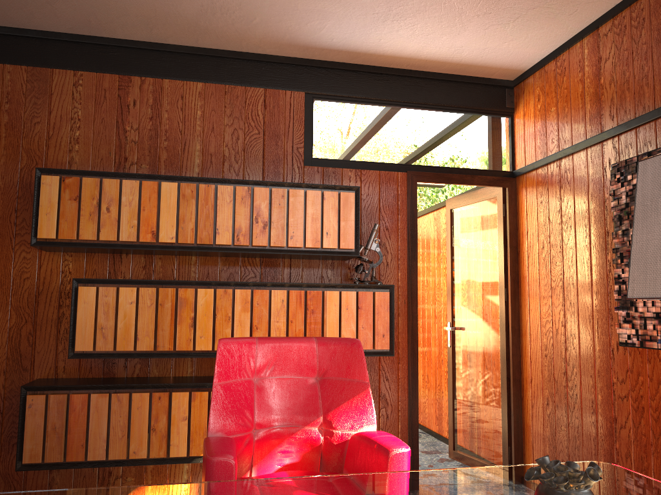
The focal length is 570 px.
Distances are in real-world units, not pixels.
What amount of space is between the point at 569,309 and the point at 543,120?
3.75 ft

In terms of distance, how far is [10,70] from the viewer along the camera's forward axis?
3.11 metres

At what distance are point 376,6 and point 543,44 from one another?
1050 millimetres

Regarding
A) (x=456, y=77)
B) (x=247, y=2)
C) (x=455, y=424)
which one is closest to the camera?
(x=247, y=2)

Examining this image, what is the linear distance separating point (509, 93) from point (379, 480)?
9.85 feet

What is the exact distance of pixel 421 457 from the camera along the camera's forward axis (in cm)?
415

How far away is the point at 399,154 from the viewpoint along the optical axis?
3.59 metres

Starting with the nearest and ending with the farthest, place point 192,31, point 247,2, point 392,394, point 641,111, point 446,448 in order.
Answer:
point 641,111 < point 247,2 < point 192,31 < point 392,394 < point 446,448

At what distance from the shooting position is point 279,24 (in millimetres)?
3055

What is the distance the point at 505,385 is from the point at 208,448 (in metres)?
2.47

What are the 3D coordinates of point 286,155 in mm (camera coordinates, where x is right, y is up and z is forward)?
(-263, 547, 3403)

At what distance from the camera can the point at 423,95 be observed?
11.9 ft

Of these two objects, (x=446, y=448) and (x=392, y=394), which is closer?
(x=392, y=394)

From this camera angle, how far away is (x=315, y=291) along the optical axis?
3035 millimetres

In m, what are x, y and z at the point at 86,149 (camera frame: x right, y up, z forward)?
(-1.35, 0.54, 3.16)

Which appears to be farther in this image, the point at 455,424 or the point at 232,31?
the point at 455,424

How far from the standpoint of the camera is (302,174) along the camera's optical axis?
134 inches

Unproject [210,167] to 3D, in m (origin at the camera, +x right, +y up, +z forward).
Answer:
(-0.69, 0.46, 3.30)

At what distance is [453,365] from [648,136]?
7.07ft

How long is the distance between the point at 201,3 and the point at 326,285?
1.57 metres

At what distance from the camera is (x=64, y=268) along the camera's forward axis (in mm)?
3072

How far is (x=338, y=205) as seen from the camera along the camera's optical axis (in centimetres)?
314

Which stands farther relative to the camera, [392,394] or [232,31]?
[392,394]
